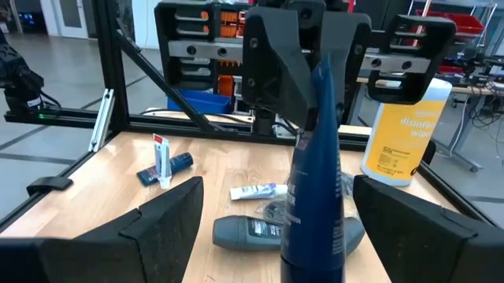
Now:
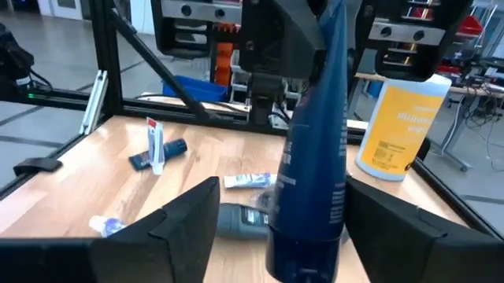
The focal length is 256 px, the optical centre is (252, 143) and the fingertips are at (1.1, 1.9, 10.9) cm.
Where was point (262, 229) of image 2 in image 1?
[270, 241]
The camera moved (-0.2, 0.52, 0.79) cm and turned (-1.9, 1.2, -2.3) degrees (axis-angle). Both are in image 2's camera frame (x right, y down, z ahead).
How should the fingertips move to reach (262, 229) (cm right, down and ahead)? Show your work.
Match in image 1: (270, 241)
Lens distortion: small
Corrected for the turn = (270, 241) rotated by (1.9, -1.2, 2.3) degrees = (261, 232)
Disparity in y = 232 - 229 = 3 px, too small to triangulate
Estimated depth ≈ 33.2 cm
Right of the camera = (x - centre x) × depth / focal length = (262 - 252) × 33.2 / 256 = 1.3 cm
Down from the camera = (y - centre y) × depth / focal length = (229 - 143) × 33.2 / 256 = 11.2 cm
From the fingertips = (right, down, depth) - fingertips = (1.3, 11.2, 33.2) - (1.1, 1.9, 10.9) = (0.2, 9.3, 22.3) cm
Between the fingers? no
